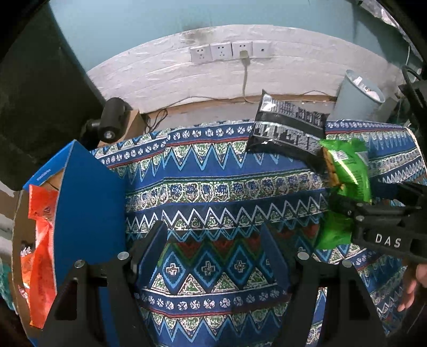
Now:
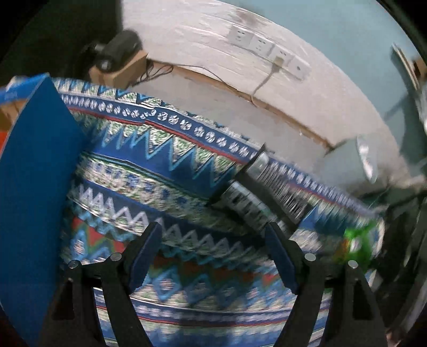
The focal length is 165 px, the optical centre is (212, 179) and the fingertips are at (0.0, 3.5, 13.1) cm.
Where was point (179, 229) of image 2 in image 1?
[228, 211]
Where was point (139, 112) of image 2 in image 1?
[158, 144]
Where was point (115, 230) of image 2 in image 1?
[177, 233]
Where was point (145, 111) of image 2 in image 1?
[162, 141]
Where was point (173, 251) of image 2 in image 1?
[233, 231]
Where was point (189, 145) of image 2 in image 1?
[207, 146]
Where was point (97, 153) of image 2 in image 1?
[140, 188]
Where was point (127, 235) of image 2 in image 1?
[187, 233]
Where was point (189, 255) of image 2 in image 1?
[248, 230]
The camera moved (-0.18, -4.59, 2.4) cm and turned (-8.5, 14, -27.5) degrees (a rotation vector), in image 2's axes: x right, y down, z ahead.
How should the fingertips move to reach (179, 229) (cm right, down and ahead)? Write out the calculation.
Match in image 1: (228, 211)
Lens distortion: small
Without the rotation = (228, 211) rotated by (8.5, -14, 27.5) degrees = (178, 181)
Shift in y = 181 - 229 = -48 px
Pixels from centre = 181 - 179 = 2 px
Depth = (focal length * move down - pixels from centre * move ahead) / shift = (165 * (-4.59) - 2 * 2.4) / (-48) = (-757.35 - 4.8) / (-48) = -762.15 / (-48) = 15.9 cm
Right of the camera: about -3.3 cm
Down from the camera: about 5.0 cm
Offset = (right, down, depth) - fingertips = (-3.3, 5.0, 15.9) - (0.0, 3.5, 13.1) = (-3.3, 1.5, 2.8) cm
Between the fingers? no
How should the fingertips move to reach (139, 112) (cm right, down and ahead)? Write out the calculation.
Match in image 1: (158, 144)
Lens distortion: too large to triangulate
Depth: about 17.0 cm
Right of the camera: about -8.7 cm
Down from the camera: about -8.0 cm
Offset = (right, down, depth) - fingertips = (-8.7, -8.0, 17.0) - (0.0, 3.5, 13.1) = (-8.7, -11.5, 3.9) cm
Between the fingers? no
